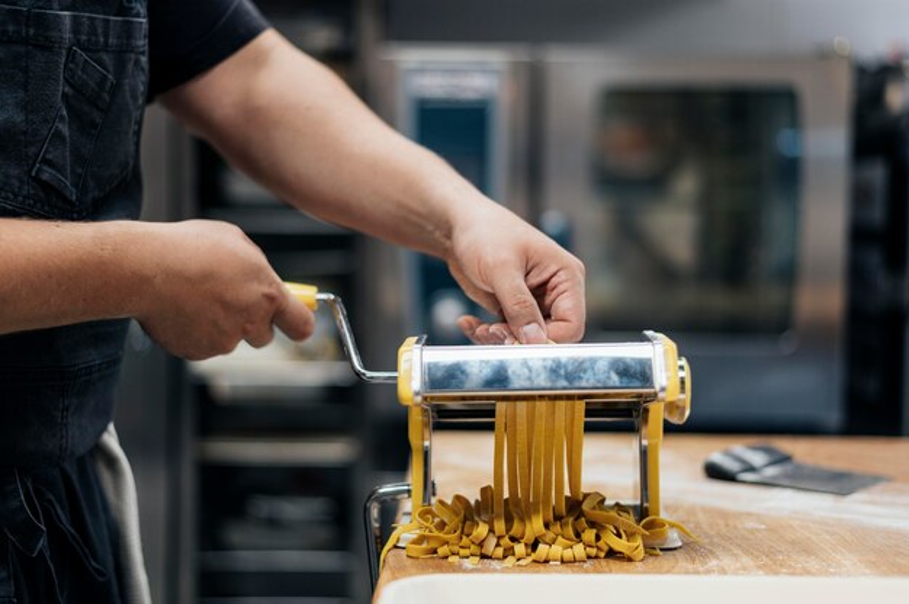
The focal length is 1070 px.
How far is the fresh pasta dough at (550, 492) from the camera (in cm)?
91.6
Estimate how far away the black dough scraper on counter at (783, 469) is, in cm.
121.7
